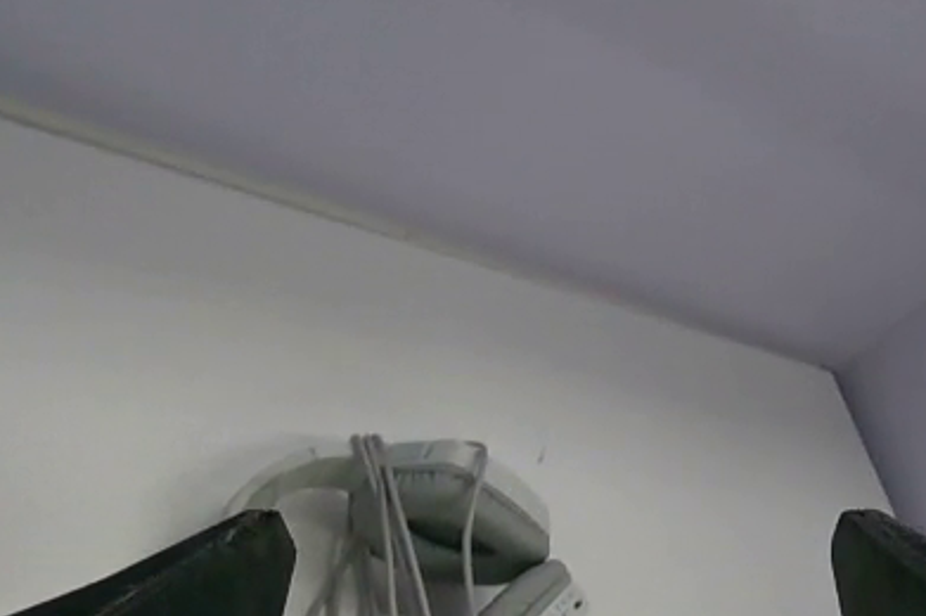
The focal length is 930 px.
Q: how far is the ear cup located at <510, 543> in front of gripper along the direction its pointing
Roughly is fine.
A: 19 centimetres
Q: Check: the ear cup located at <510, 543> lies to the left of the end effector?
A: yes
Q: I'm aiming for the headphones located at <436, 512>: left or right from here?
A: left
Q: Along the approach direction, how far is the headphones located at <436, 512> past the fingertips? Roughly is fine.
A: 20 centimetres
